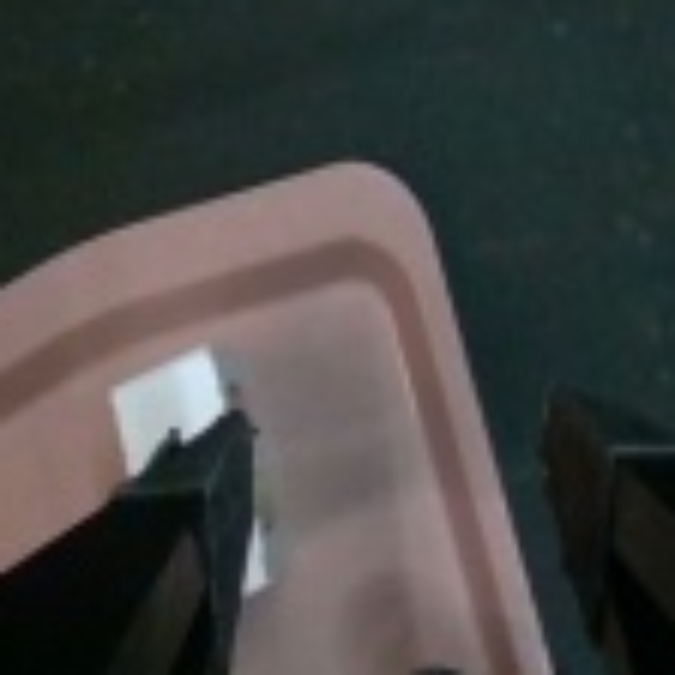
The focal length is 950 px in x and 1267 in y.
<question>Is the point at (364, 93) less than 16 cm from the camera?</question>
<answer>No</answer>
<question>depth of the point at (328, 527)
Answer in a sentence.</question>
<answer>The range from the camera to the point at (328, 527) is 22 cm.</answer>
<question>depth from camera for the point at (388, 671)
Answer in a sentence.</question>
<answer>The z-distance from the camera to the point at (388, 671) is 22 cm.</answer>
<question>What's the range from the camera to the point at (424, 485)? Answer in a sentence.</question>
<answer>Judging by eye, the point at (424, 485) is 22 cm from the camera.</answer>
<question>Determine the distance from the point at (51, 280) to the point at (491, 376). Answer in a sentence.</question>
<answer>The real-world distance between the point at (51, 280) and the point at (491, 376) is approximately 10 cm.</answer>
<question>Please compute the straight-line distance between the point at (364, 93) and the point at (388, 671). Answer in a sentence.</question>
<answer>The estimated distance from the point at (388, 671) to the point at (364, 93) is 10 cm.</answer>
